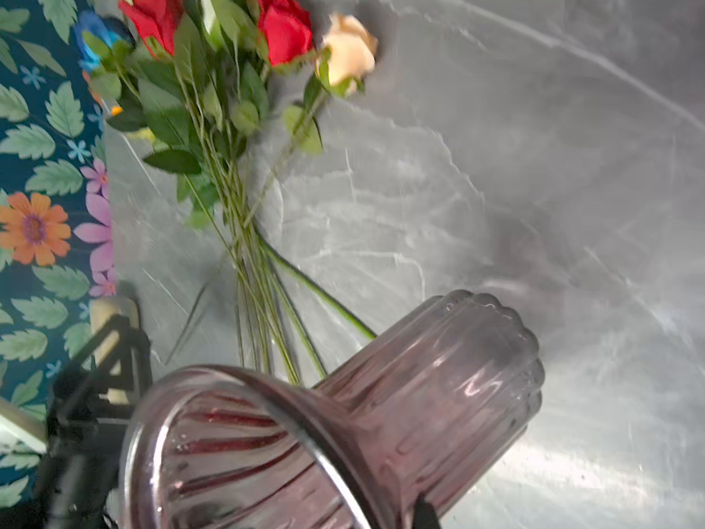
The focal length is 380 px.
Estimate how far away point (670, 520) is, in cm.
26.7
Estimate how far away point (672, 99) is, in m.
0.246
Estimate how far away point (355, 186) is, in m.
0.374
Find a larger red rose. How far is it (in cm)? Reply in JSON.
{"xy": [284, 18], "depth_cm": 34.2}
